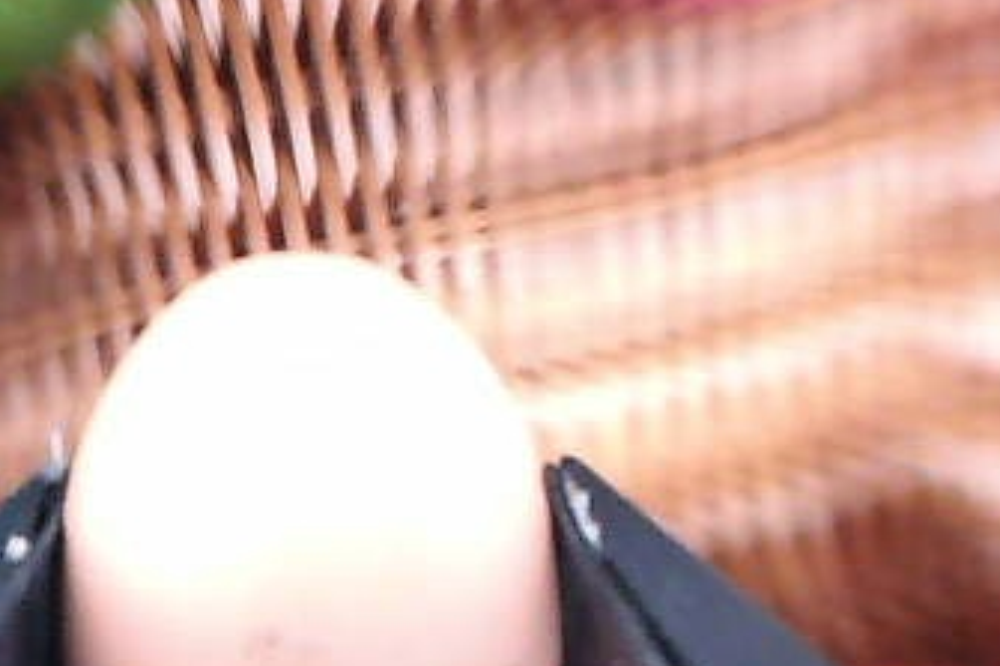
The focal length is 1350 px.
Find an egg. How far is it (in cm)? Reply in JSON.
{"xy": [314, 637], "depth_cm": 9.5}
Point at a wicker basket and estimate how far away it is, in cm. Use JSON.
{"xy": [858, 264], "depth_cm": 18.5}
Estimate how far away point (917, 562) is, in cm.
18.7
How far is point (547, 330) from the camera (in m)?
0.19
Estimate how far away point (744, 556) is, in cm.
18.7
